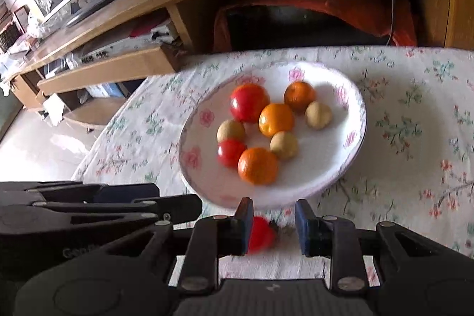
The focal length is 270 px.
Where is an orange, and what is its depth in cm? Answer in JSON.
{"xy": [257, 168], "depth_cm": 21.8}
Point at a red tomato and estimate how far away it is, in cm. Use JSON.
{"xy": [249, 99], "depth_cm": 26.0}
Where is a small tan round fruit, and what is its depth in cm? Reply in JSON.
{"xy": [283, 142], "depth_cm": 23.3}
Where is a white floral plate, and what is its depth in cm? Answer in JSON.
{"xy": [326, 152], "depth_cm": 23.6}
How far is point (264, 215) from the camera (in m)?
0.227
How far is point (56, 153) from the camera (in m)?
1.341
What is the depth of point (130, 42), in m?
0.441
